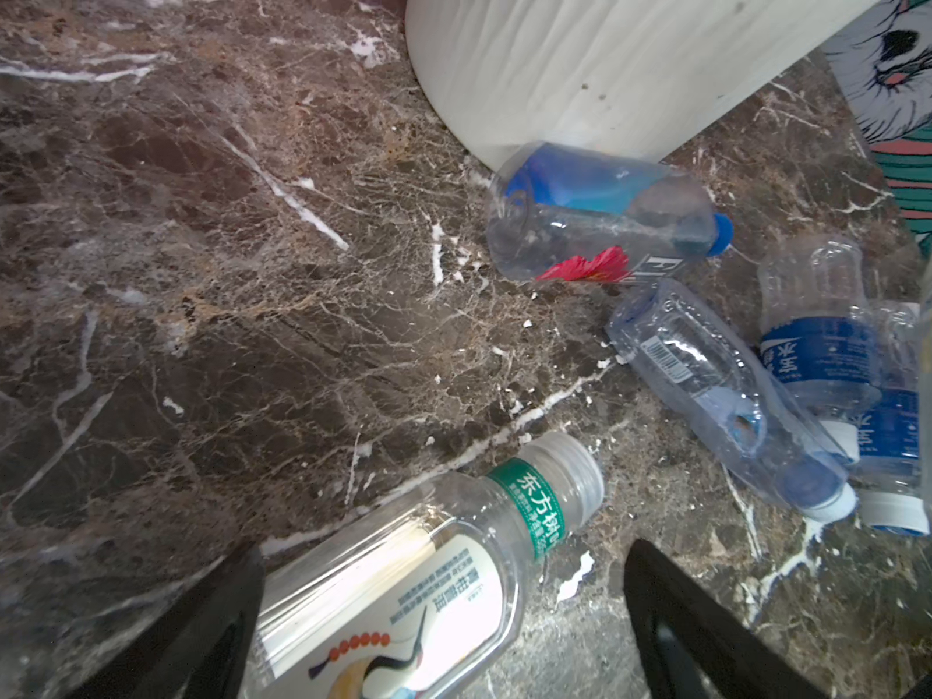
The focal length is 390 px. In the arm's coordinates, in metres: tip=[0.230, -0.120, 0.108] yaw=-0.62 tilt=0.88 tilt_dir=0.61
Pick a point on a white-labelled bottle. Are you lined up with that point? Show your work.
White-labelled bottle: pixel (391, 613)
Where the gripper would land, going straight down: (387, 541)
Offset right in the image ≈ 0.001 m
Offset up in the image ≈ -0.018 m
Image right, in the arm's axes = (cos(yaw), sin(yaw)) = (cos(-0.62), sin(-0.62)) = (0.814, -0.581)
Image up, in the arm's axes = (-sin(yaw), cos(yaw)) = (0.581, 0.814)
Move = offset right · image right + offset up · image up = 0.001 · (0.814, -0.581) + (-0.018) · (0.581, 0.814) = (-0.010, -0.015) m
Goal = tip + move = (0.230, -0.120) + (-0.010, -0.015) = (0.220, -0.135) m
Distance to move = √((-0.010)² + (-0.015)²) = 0.018 m
Lined up (within 0.02 m)? 0.018 < 0.02, so yes
